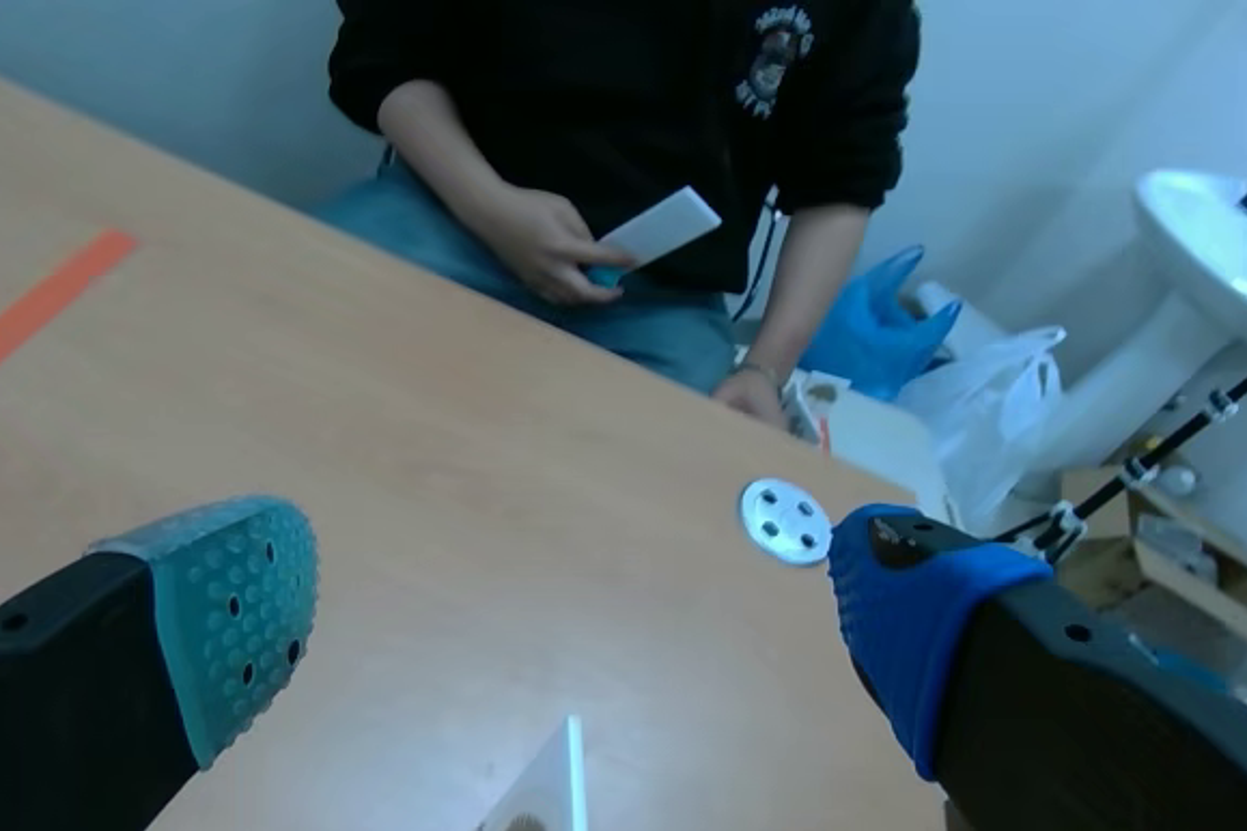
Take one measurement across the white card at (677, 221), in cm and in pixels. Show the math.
Real size ≈ 8.8 cm
Opposite edges: (627, 251), (705, 205)
Size in pixels = √((705 − 627)² + (251 − 205)²) = 91 px
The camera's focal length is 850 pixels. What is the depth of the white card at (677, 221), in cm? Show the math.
Distance from the camera = focal length × real size / size in pixels = 850 × 8.8 / 91 = 82.2 cm
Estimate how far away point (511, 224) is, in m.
0.81
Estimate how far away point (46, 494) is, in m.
0.40
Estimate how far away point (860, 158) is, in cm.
88.1
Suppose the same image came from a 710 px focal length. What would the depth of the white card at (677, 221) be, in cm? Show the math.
Distance from the camera = focal length × real size / size in pixels = 710 × 8.8 / 91 = 68.7 cm
